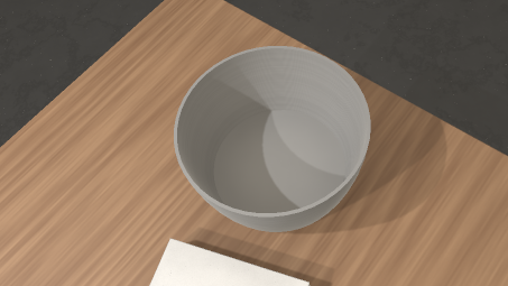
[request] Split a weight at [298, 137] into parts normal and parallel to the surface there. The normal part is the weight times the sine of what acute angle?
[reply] roughly 90 deg
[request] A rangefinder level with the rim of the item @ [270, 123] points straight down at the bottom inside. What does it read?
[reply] roughly 6.4 cm
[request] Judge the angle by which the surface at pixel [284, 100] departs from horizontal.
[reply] roughly 75 deg
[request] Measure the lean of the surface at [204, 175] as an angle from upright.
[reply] roughly 13 deg
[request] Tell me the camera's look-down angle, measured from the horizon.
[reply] roughly 60 deg
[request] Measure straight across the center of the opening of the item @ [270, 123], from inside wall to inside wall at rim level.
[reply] roughly 12.3 cm
